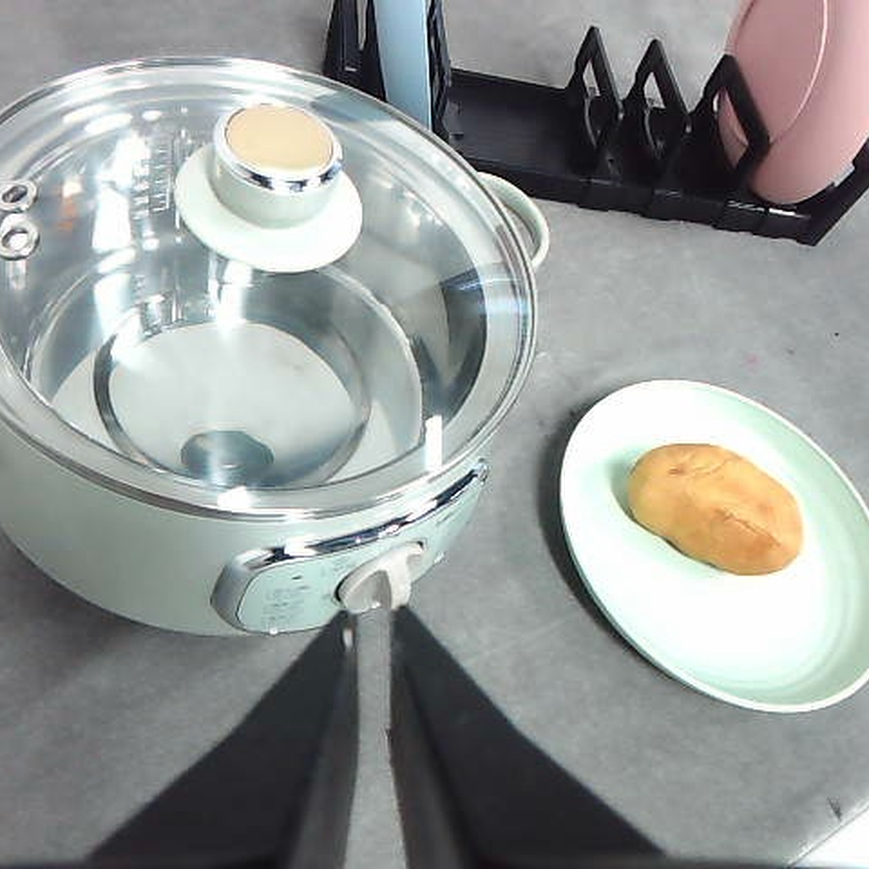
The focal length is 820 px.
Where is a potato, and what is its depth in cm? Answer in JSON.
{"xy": [697, 496], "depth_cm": 44.7}
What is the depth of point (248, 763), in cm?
8.3
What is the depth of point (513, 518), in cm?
46.7
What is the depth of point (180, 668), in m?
0.378
